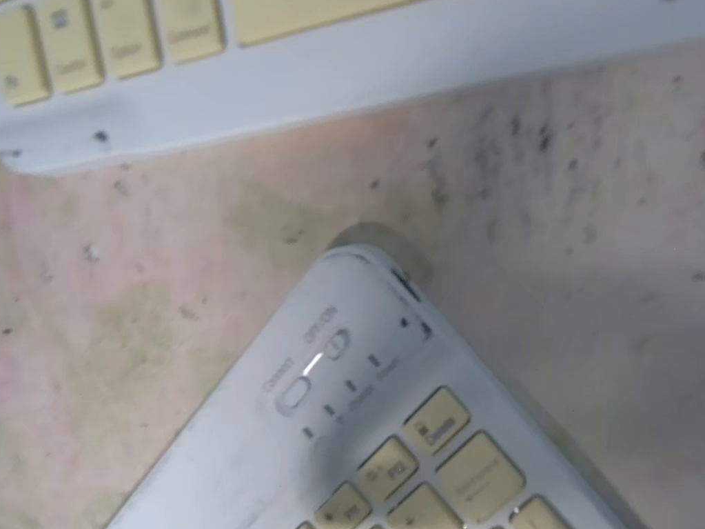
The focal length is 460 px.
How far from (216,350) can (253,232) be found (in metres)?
0.032

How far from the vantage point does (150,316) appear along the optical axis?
14.1 centimetres

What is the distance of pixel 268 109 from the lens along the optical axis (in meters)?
0.116

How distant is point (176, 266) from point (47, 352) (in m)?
0.057

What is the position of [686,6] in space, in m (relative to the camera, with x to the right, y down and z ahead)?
(0.057, -0.041, 0.073)

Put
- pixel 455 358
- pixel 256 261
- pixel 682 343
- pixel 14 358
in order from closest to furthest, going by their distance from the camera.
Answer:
pixel 682 343, pixel 455 358, pixel 256 261, pixel 14 358

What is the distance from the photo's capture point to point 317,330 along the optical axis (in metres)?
0.114

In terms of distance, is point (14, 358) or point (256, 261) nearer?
point (256, 261)

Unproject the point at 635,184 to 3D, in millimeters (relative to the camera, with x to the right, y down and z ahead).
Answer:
(52, -14, 79)

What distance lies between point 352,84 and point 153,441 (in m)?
0.108

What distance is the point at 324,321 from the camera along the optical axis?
11.3cm

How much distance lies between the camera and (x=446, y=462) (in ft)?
0.330

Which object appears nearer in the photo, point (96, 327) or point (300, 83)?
point (300, 83)

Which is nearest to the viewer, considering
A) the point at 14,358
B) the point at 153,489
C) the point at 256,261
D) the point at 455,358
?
the point at 455,358

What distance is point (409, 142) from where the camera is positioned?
3.94 inches

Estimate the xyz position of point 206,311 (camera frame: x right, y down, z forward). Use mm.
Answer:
(-35, 12, 132)

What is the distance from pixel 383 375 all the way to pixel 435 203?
0.038 metres

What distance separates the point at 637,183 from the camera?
0.078 meters

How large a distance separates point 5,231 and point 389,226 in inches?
4.70

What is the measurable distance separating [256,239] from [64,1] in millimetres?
71

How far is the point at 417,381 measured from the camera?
10.3cm

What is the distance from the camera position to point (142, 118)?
0.437 feet

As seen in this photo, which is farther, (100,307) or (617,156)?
(100,307)
